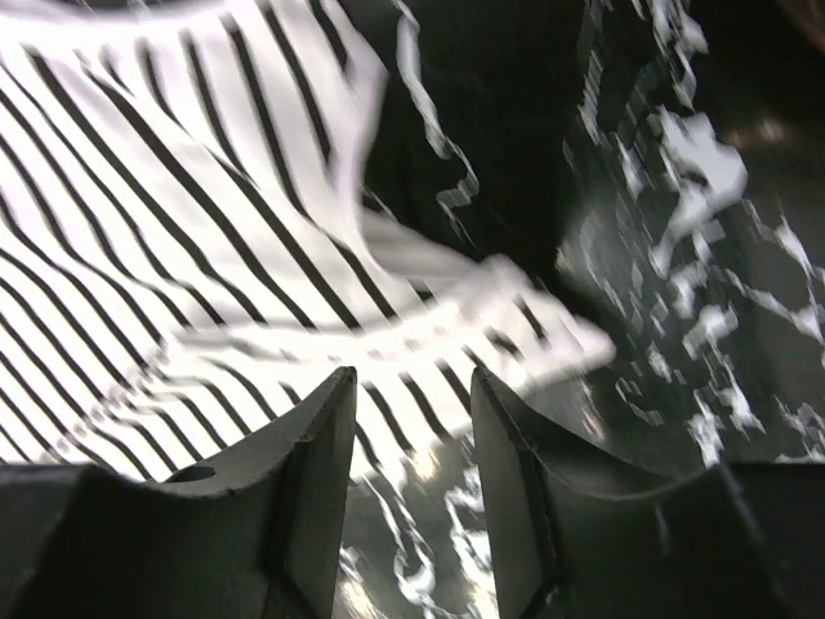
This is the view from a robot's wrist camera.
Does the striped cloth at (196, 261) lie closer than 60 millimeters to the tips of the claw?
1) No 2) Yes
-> 1
